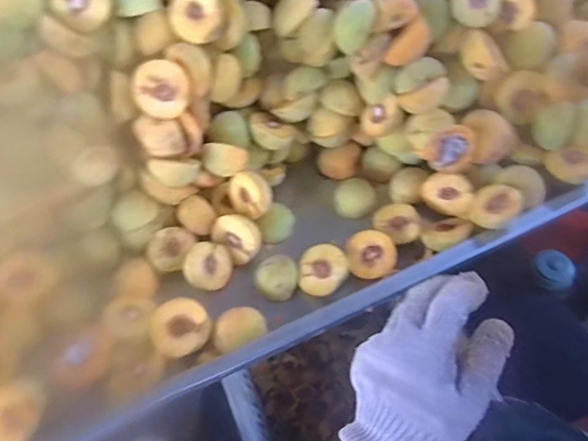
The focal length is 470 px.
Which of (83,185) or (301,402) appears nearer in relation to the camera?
(83,185)

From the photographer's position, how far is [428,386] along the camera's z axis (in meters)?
0.30

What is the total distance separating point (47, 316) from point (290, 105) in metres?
0.44

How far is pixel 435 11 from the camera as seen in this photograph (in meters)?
0.61

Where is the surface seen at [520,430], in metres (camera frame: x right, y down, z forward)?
(0.154, 0.142, 0.314)

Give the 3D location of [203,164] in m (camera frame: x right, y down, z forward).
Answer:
(-0.121, -0.076, 0.631)

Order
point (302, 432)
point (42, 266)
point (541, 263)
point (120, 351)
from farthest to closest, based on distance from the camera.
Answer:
point (302, 432) > point (541, 263) > point (42, 266) > point (120, 351)

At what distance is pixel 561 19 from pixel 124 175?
0.66 m

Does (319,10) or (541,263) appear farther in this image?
(541,263)

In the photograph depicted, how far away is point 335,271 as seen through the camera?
59.5 centimetres

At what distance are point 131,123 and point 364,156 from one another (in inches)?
13.72

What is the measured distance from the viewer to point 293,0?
25.04 inches

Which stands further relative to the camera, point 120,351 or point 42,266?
point 42,266

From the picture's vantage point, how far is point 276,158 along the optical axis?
2.243 ft

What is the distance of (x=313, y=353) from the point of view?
0.95m

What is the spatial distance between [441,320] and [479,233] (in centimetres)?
31.7

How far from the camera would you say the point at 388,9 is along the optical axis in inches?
22.72

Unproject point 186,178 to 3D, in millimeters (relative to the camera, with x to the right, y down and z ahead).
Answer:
(-145, -56, 631)

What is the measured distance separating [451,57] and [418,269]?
0.30 metres

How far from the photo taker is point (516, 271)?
840 mm

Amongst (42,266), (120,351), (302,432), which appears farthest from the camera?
(302,432)

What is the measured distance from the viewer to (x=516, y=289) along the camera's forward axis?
2.784 ft

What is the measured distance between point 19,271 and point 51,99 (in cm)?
22.9
